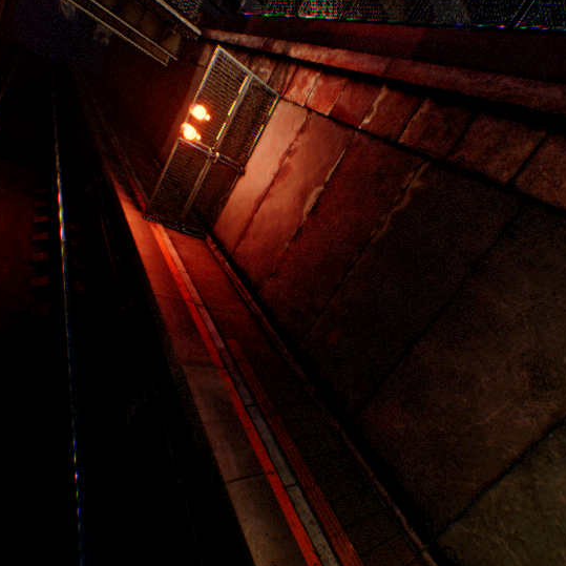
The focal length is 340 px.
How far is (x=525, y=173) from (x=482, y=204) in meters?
0.66

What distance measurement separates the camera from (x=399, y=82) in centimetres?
662

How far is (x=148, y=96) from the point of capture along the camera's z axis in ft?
69.6

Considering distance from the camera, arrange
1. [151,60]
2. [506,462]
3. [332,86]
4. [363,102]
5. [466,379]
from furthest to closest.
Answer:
[151,60], [332,86], [363,102], [466,379], [506,462]

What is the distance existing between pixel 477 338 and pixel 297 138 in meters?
6.78

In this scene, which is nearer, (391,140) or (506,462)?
(506,462)

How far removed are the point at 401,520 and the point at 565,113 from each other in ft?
20.2

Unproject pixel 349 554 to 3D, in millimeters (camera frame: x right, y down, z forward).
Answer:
(820, 3337, 4008)

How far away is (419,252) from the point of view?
5.70 m

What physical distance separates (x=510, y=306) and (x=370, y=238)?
2.78 metres

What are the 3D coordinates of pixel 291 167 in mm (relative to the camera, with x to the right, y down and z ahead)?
(251, -3052, 8967)

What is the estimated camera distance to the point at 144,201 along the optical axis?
1137cm

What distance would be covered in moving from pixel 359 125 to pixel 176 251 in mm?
5582

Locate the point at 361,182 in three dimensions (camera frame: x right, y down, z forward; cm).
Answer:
(168, -212, 703)

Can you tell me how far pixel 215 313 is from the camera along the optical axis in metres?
7.50

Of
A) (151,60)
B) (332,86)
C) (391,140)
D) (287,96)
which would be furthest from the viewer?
(151,60)

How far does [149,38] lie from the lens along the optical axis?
16.8 meters

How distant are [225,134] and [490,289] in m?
8.22

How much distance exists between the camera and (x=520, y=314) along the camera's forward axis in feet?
14.4

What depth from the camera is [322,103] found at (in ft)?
27.8

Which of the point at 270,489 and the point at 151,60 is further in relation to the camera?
the point at 151,60

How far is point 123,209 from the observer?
9.92 metres

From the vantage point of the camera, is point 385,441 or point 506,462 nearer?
point 506,462
